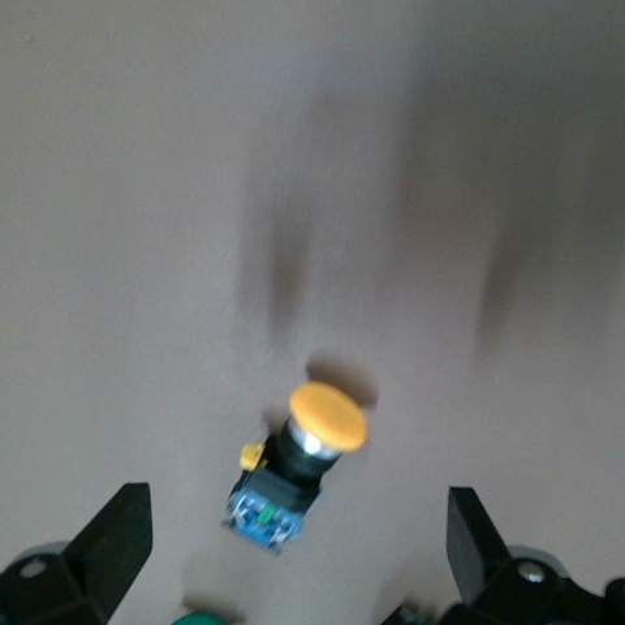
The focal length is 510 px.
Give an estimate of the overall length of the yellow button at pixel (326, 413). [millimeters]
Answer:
37 millimetres
